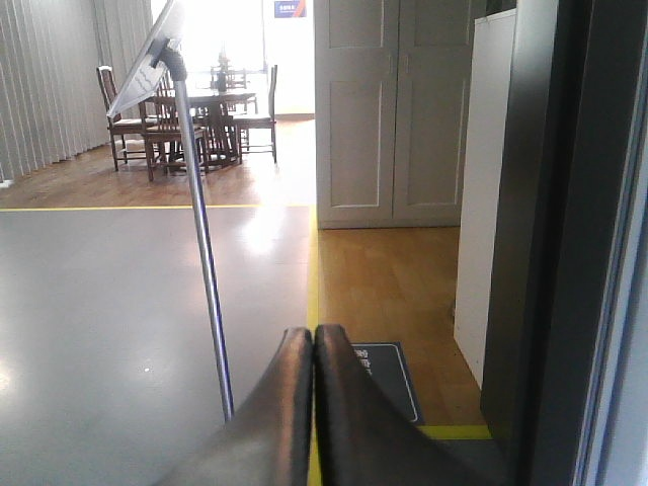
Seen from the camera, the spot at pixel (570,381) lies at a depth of 425 mm.
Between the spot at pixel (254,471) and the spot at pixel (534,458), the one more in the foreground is the spot at pixel (254,471).
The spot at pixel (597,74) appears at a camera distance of 362 mm.
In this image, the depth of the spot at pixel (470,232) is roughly 1807 mm.
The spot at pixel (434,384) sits 1715 mm from the camera.
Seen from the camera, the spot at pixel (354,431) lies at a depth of 74 mm.
